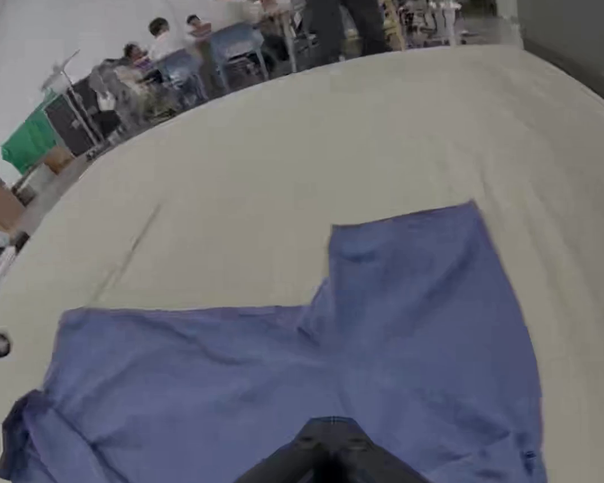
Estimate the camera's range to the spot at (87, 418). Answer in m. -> About 0.304 m.
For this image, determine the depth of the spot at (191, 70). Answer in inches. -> About 120.5 in.
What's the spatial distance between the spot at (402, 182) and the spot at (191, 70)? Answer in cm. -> About 344.9 cm.
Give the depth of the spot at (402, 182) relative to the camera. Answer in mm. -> About 424 mm.
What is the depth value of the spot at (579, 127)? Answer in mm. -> About 404 mm.
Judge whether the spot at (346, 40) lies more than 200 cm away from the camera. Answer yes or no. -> Yes.
